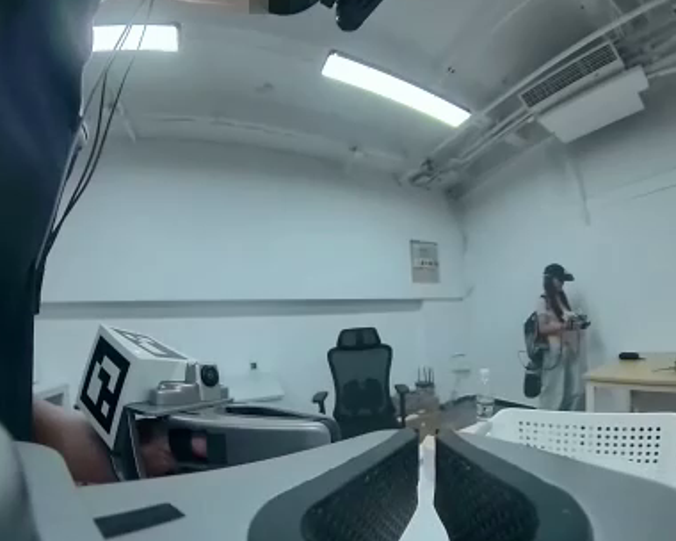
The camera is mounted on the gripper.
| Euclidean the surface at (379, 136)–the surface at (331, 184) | 2.6 feet. |
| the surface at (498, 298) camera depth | 9.4 feet. |
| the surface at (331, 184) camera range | 10.5 feet. |
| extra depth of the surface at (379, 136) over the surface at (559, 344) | 4.4 feet. |
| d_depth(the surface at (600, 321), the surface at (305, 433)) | 4.9 feet. |
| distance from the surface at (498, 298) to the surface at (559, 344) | 4.0 feet. |
